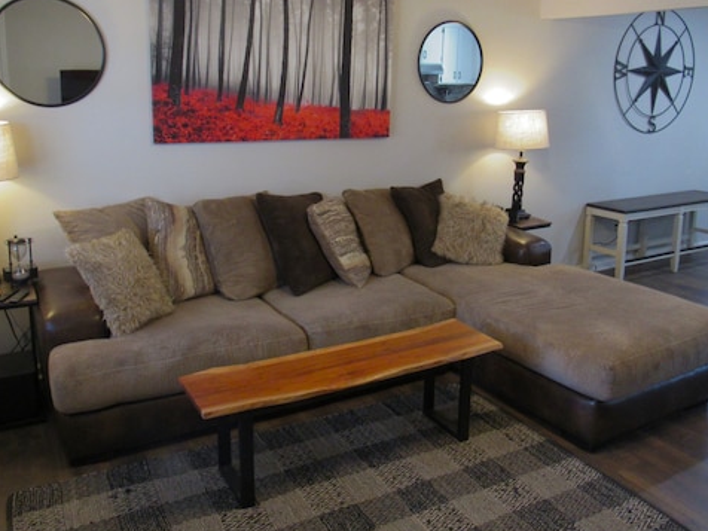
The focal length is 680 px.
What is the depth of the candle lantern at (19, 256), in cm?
319.5
